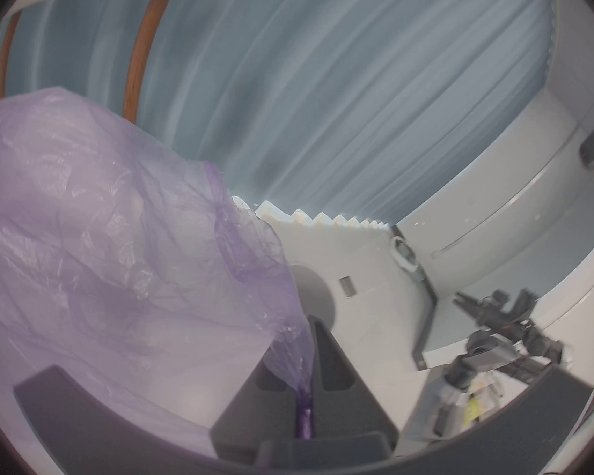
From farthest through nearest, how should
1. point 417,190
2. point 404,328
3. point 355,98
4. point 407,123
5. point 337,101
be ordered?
point 417,190
point 404,328
point 407,123
point 355,98
point 337,101

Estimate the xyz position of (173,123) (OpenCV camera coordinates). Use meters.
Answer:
(-0.295, -0.264, 0.327)

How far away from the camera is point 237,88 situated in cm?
38.4

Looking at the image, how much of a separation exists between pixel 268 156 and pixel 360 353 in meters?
0.973

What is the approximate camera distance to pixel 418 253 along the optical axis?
182.7 cm

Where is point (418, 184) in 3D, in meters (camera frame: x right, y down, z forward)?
(0.979, -0.415, 1.245)

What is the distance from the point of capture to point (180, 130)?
364 millimetres

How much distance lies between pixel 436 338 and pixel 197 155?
171.7cm

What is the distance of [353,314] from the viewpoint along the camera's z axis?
2.942ft

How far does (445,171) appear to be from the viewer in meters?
1.229

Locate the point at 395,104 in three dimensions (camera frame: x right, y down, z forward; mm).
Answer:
(374, -499, 526)

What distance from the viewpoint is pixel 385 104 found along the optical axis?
534mm

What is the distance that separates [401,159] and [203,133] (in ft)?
3.216

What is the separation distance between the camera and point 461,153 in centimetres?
104.0

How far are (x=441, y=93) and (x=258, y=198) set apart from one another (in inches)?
37.67

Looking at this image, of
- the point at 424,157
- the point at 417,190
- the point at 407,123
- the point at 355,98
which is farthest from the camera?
the point at 417,190

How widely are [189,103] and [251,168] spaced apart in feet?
1.165

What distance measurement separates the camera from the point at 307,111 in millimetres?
514

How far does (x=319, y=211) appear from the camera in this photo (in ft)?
3.344

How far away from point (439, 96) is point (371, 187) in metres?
0.649

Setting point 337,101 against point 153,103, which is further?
point 337,101

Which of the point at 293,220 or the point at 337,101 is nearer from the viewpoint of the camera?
the point at 337,101

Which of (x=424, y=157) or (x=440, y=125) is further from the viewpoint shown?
(x=424, y=157)
